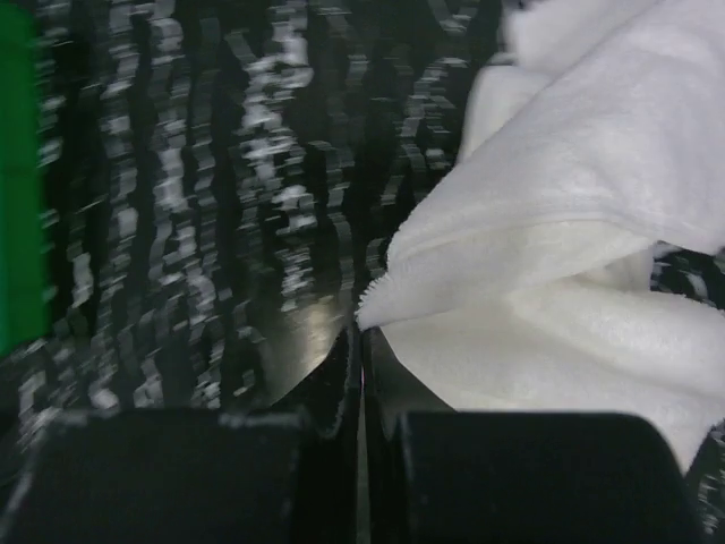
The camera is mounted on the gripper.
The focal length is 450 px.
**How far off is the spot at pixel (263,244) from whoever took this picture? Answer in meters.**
0.421

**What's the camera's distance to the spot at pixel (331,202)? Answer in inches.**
16.0

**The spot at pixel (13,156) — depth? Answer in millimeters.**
449

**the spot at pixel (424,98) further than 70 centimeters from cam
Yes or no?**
no

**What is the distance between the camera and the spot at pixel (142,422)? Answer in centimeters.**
3.4

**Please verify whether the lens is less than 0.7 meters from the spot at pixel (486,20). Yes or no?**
yes

